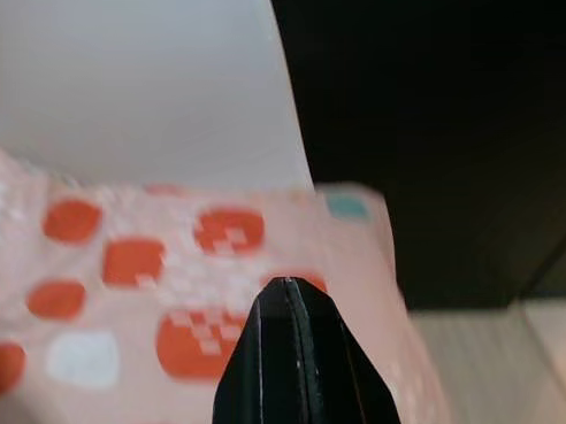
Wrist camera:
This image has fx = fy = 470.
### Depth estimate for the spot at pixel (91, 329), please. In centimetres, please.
Estimated at 39.2 centimetres.

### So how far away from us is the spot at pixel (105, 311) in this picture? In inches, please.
It's roughly 15.8 inches from the lens.

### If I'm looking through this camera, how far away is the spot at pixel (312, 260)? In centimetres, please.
45.1 centimetres or so.

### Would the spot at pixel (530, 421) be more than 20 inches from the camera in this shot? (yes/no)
yes

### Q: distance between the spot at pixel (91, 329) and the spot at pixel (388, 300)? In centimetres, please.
~26.9 centimetres

